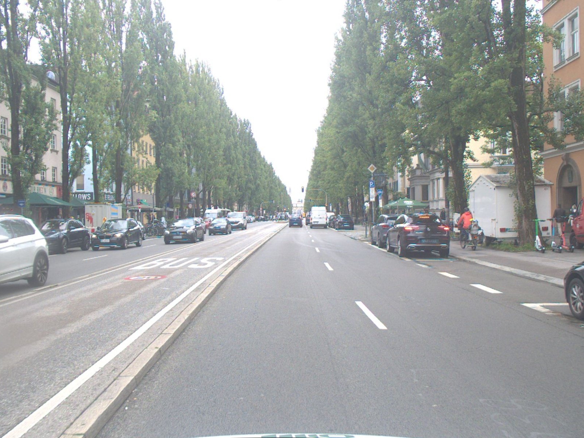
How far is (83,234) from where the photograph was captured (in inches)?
1192

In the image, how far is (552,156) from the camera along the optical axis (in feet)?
118

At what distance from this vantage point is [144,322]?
7.88 m

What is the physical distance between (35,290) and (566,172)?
100ft

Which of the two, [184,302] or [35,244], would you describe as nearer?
[184,302]

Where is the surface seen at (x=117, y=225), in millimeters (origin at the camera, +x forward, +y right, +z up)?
(32671, -9729, -350)

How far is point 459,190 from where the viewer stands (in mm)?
34148

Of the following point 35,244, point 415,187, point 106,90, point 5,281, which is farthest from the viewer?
point 415,187

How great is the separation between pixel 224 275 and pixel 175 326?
6.61 meters

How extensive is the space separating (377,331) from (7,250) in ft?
27.3

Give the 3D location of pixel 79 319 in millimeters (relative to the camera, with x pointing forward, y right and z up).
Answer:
(8258, -3005, -1359)

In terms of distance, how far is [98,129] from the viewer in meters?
44.7

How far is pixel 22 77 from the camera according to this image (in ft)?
118

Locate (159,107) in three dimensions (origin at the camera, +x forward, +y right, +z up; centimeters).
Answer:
(6844, -1550, 1247)

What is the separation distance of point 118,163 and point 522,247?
1613 inches

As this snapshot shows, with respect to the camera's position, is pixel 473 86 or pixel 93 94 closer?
pixel 473 86

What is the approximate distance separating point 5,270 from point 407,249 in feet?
47.5

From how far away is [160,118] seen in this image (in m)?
69.4

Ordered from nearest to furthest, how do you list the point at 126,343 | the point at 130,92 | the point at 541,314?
the point at 126,343
the point at 541,314
the point at 130,92

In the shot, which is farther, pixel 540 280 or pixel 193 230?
pixel 193 230

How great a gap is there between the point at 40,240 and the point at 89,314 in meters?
6.04

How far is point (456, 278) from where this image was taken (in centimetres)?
1467

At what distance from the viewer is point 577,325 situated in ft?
28.3
